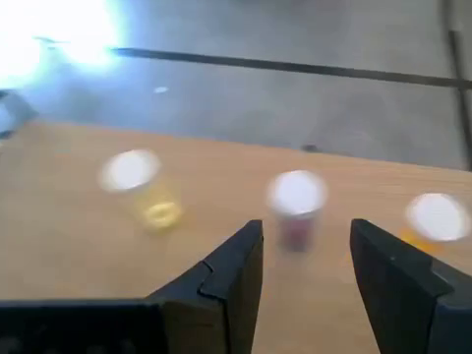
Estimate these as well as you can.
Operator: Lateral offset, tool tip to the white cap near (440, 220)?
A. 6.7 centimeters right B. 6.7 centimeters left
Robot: A
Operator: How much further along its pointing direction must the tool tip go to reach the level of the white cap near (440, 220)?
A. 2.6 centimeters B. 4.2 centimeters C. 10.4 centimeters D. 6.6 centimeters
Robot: B
